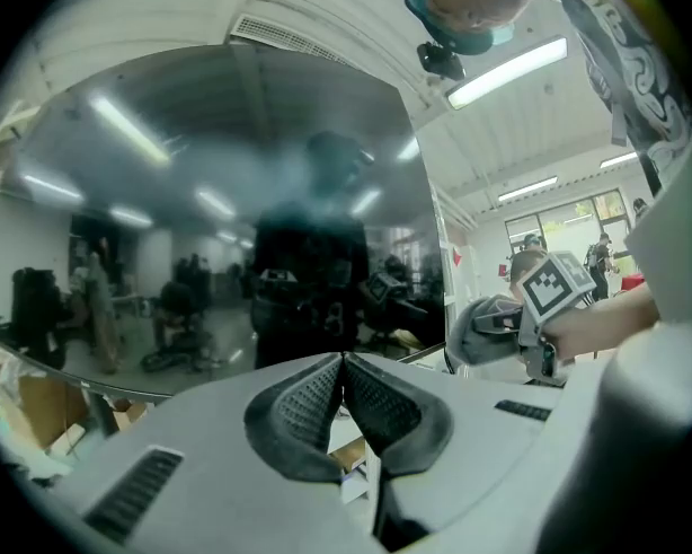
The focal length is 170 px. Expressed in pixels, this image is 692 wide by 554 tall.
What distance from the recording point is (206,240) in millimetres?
145

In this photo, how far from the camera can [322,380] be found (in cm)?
8.6

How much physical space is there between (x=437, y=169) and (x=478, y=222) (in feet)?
8.00

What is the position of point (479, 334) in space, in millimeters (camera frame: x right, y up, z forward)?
(245, -107, 259)

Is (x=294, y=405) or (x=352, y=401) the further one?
(x=352, y=401)

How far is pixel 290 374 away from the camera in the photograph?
0.249 feet

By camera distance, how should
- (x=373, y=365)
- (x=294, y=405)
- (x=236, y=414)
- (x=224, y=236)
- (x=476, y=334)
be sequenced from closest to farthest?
(x=236, y=414) → (x=294, y=405) → (x=373, y=365) → (x=224, y=236) → (x=476, y=334)

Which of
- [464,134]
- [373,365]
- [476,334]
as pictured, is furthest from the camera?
[464,134]

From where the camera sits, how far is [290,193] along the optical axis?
18.2 cm

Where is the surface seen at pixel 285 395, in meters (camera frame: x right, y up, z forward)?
(-0.025, -0.050, 0.061)

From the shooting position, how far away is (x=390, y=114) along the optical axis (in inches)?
11.50

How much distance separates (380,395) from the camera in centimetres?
7.3

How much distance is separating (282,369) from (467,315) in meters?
0.34

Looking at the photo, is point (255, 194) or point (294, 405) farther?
point (255, 194)

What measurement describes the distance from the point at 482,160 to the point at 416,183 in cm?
331.2

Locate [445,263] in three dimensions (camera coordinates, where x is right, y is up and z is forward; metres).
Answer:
(0.818, 0.106, 1.277)

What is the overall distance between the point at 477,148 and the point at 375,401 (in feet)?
10.97

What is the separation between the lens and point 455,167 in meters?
2.30

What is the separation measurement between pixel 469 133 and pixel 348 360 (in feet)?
9.95

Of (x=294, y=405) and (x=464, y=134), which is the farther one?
(x=464, y=134)

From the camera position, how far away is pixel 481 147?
1.78m

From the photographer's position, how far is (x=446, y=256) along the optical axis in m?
1.26

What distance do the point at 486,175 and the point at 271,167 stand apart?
402.9cm
